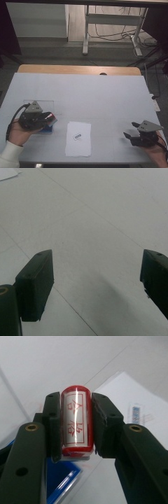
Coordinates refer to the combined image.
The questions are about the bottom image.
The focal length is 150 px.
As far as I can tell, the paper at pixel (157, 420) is 241 mm from the camera.
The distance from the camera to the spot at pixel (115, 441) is 89 mm.
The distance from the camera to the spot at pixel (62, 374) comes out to 254 mm.
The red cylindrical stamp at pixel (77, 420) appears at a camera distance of 102 mm.
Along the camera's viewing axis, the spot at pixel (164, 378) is 288 mm out.
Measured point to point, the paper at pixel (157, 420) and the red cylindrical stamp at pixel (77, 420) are 179 mm apart.
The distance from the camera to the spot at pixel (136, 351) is 309 mm.
